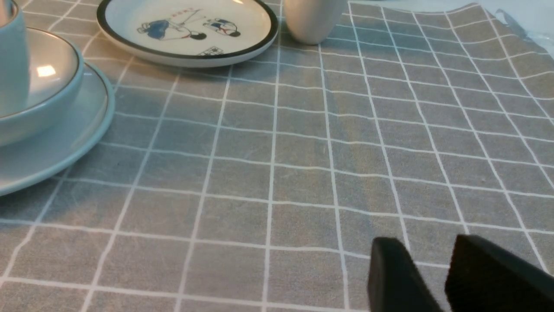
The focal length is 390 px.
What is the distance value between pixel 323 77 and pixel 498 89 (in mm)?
207

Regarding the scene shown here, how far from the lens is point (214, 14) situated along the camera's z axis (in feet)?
1.559

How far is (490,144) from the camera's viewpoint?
37.5 cm

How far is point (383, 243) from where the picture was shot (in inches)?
4.10

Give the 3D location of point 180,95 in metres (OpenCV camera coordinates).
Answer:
(-0.096, -0.063, 0.362)

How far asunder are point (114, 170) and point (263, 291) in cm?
14.1

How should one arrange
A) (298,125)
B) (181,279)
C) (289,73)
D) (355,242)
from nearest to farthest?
(181,279), (355,242), (298,125), (289,73)

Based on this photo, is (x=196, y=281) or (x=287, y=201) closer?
(x=196, y=281)

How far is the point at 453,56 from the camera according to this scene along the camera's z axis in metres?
0.497

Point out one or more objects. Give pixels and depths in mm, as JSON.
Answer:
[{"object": "cup", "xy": [10, 64], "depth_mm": 252}, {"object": "bowl", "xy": [47, 87], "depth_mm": 309}]

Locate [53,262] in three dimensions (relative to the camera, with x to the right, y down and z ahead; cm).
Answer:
(-13.4, 5.8, 22.9)

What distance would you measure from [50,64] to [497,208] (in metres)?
0.375

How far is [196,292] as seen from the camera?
0.229 m

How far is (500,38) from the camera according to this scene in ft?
1.720

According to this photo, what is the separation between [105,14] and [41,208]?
241 mm

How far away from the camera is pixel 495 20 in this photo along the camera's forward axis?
54.7 centimetres

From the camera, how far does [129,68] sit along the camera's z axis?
1.250 feet

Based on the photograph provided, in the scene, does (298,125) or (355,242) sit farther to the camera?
(298,125)
